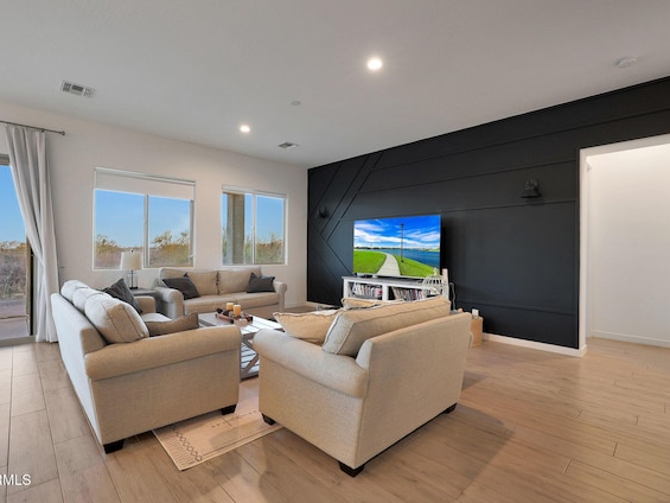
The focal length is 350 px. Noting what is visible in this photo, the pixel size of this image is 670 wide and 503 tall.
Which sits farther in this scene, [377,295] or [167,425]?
[377,295]

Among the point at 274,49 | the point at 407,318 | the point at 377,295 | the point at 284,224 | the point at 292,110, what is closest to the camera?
the point at 407,318

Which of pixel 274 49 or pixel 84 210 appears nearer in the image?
pixel 274 49

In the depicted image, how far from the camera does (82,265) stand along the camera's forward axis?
4544 mm

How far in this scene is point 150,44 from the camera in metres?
2.81

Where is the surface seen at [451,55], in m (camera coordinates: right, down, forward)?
(0.99, -1.68, 3.02)

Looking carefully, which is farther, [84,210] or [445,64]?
[84,210]

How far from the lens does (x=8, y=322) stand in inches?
162

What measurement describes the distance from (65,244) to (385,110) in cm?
442

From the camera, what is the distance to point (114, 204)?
4.91 metres

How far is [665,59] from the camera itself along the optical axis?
10.4ft

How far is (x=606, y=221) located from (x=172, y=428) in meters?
5.69

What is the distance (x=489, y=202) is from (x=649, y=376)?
8.04ft

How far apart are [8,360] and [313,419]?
3619 mm

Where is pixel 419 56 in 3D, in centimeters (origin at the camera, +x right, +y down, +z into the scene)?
(72, -169, 304)

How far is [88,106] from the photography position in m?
4.04

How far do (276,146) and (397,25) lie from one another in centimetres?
338

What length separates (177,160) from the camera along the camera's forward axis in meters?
5.37

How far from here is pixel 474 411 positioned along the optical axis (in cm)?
262

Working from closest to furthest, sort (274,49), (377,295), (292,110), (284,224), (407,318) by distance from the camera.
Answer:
(407,318)
(274,49)
(292,110)
(377,295)
(284,224)

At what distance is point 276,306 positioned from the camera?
18.1 ft

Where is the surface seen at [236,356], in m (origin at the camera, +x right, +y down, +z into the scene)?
(-0.69, 0.73, 2.42)

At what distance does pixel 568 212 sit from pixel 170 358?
431 cm
